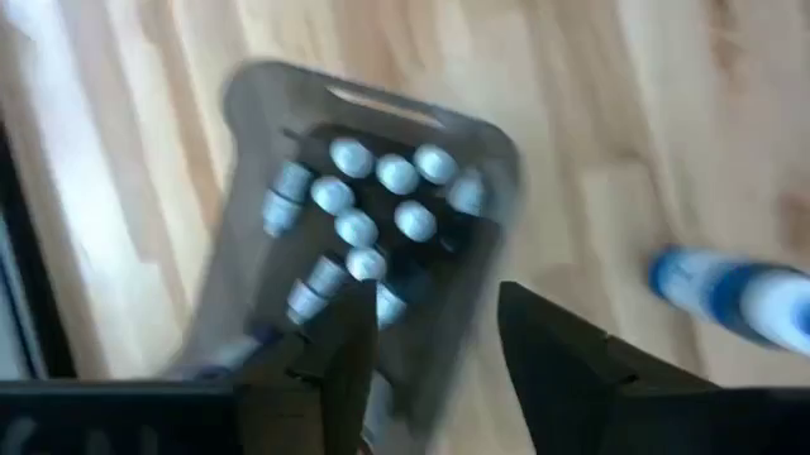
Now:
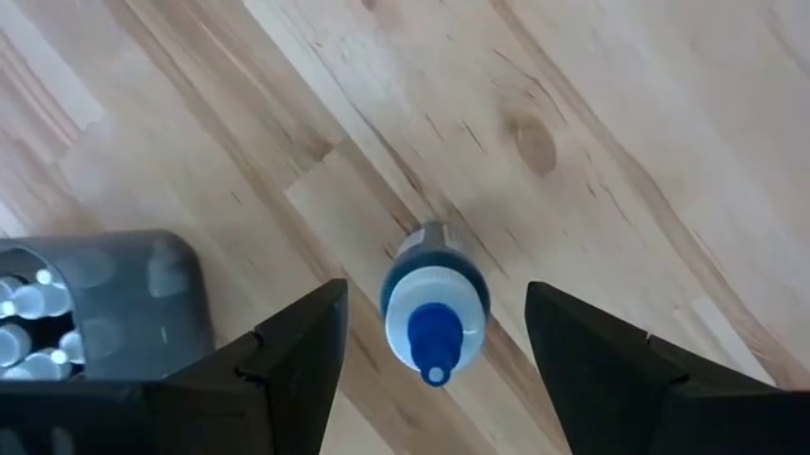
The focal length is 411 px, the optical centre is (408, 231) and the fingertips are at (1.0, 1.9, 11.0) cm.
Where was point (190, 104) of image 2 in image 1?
[540, 74]
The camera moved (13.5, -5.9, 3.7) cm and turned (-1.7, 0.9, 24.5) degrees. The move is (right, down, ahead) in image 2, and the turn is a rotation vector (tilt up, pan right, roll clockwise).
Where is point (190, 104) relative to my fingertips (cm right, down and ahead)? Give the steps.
Same point in image 1: (540, 74)
Lens distortion: small
With the camera's turn undone = (540, 74) rotated by (1.7, -0.9, -24.5) degrees = (455, 21)
Parallax in x = 455 - 190 = 265 px
Pixels from centre = 455 - 408 = 47 px
Depth = (focal length * move right - pixels from centre * move ahead) / parallax = (411 * 13.5 - 47 * 3.7) / 265 = (5548.5 - 173.9) / 265 = 5374.6 / 265 = 20.3 cm
Right of the camera ≈ -10.9 cm
Down from the camera ≈ -6.4 cm
Offset = (right, down, depth) - fingertips = (-10.9, -6.4, 20.3) - (1.0, 1.9, 11.0) = (-11.9, -8.3, 9.3) cm
Would closing now pinch that exact spot? no
